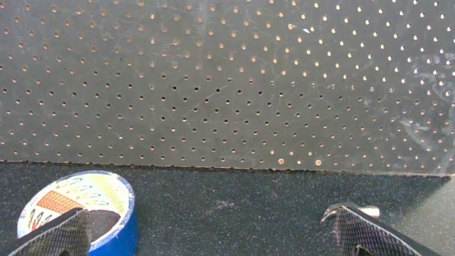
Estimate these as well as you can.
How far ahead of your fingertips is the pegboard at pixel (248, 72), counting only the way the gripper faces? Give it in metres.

0.234 metres

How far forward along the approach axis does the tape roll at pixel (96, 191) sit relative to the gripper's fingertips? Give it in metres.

0.132 metres

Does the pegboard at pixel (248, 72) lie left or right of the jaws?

Right

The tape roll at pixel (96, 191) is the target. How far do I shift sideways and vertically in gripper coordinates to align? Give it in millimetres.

120 millimetres to the left, 109 millimetres down

